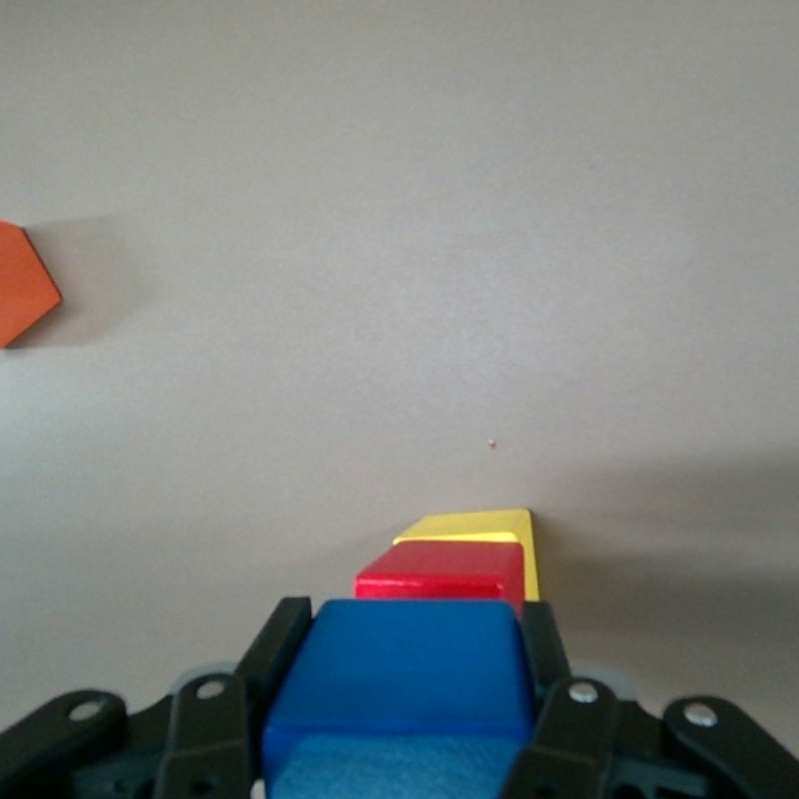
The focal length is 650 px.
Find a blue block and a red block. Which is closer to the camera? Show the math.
Blue block: at (403, 698), depth ≈ 12.5 cm
Red block: at (415, 570), depth ≈ 20.4 cm
Depths: 12.5 < 20.4
Answer: blue block
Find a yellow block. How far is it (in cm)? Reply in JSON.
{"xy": [488, 525], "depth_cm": 26.8}
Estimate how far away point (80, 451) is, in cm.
34.3
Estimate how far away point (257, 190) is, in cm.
31.4
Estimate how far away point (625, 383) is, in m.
0.280
